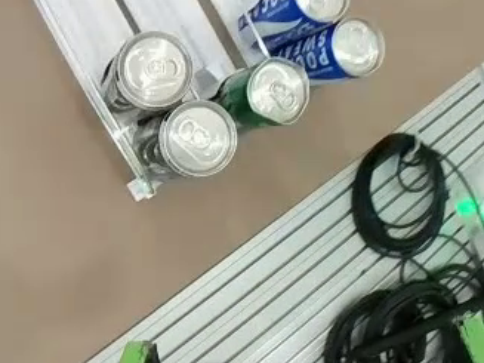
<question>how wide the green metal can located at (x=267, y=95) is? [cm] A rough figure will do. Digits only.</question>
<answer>5</answer>
